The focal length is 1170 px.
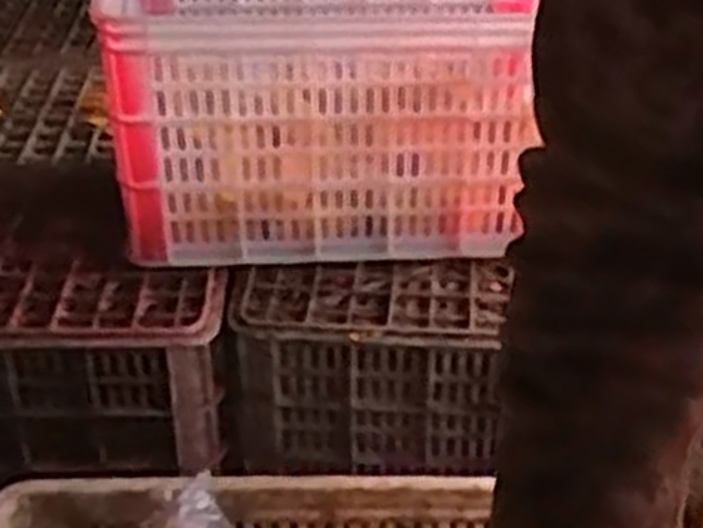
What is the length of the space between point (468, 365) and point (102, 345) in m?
0.398

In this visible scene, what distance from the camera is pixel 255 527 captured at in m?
1.067

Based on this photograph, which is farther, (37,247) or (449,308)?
(37,247)

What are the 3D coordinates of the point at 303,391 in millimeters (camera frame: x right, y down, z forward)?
(-53, 141, 1286)

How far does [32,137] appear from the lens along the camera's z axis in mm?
1669

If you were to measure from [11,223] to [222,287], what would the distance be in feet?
1.063

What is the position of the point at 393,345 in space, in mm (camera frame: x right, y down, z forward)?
(46, 88, 1251)

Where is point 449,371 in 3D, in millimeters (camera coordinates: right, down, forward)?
(106, 117, 1264)

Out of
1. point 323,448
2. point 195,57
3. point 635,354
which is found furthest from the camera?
point 323,448

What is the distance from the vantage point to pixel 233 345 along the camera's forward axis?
1296 mm

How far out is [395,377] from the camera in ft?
4.149

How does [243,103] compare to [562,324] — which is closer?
[562,324]

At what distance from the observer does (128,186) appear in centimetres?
130.0

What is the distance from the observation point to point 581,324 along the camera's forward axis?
15.63 inches

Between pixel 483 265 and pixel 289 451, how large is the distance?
0.309 meters

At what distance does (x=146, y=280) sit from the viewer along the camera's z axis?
1332 millimetres

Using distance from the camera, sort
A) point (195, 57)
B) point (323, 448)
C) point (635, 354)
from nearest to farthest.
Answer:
point (635, 354) < point (195, 57) < point (323, 448)

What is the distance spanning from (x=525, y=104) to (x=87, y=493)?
23.30 inches

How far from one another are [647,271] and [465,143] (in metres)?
0.886

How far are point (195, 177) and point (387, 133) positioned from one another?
0.215 m

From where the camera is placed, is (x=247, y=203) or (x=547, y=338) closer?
(x=547, y=338)

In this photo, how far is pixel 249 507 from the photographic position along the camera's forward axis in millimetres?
1072

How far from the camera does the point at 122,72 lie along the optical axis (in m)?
1.195
